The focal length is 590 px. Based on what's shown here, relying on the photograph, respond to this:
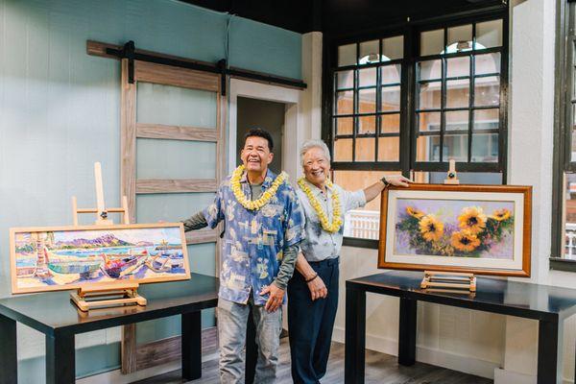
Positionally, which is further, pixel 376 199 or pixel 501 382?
pixel 376 199

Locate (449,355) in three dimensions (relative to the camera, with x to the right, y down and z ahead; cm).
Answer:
(120, 122, 439)

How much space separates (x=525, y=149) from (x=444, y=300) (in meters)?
1.25

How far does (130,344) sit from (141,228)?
3.71 feet

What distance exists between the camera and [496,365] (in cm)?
415

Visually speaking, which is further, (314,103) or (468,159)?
(314,103)

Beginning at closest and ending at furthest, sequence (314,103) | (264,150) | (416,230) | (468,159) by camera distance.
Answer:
(264,150), (416,230), (468,159), (314,103)

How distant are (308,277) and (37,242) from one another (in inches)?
57.4

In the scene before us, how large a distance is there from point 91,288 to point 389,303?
2.54 metres

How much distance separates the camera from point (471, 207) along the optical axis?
139 inches

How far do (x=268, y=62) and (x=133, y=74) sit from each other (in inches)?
52.4

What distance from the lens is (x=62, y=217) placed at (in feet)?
12.0

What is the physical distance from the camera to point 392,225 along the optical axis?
3697 millimetres

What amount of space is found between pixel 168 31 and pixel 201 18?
1.05 feet

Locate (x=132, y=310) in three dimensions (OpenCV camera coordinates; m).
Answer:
(-0.76, 0.58, 2.90)

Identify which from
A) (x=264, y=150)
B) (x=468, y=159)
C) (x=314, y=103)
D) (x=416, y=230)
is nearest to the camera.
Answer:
(x=264, y=150)

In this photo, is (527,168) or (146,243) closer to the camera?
(146,243)

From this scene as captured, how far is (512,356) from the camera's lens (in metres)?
3.92

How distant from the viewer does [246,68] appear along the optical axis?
471 centimetres

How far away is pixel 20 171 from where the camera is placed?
11.4ft

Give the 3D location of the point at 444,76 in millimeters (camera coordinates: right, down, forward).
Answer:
(1180, -869, 4441)

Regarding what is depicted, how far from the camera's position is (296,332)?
351 centimetres

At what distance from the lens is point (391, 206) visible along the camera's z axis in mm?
3715
